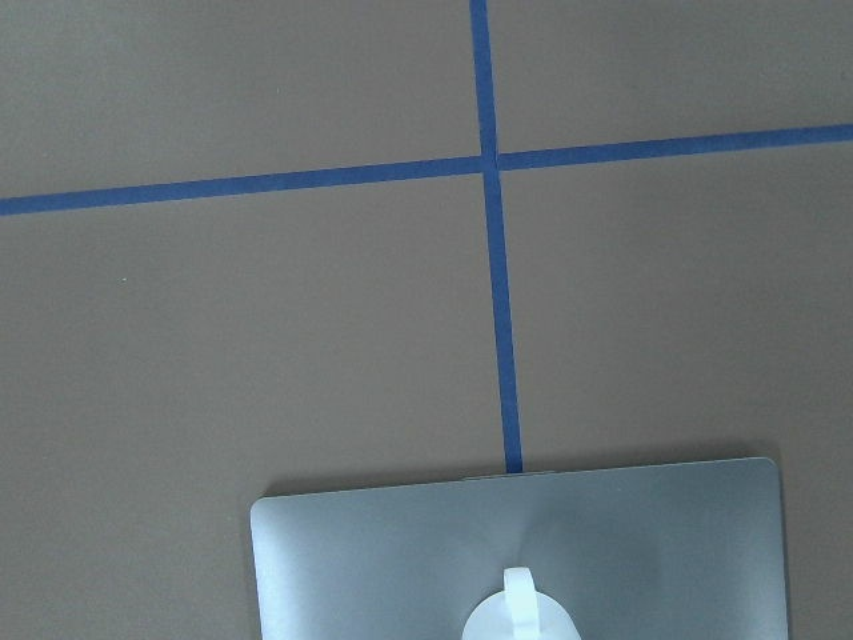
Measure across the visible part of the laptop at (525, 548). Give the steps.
Real size ≈ 31.0 cm
Endpoints: (253, 548), (784, 548)
Size in the image = 784 − 253 = 531 px
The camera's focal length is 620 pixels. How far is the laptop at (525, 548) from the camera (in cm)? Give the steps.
Distance = focal length × real size / size in the image = 620 × 31.0 / 531 = 36.2 cm
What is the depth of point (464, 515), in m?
0.36
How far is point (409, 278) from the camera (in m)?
0.37
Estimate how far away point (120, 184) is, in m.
0.37
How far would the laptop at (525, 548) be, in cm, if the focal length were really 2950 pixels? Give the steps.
Distance = focal length × real size / size in the image = 2950 × 31.0 / 531 = 172.2 cm
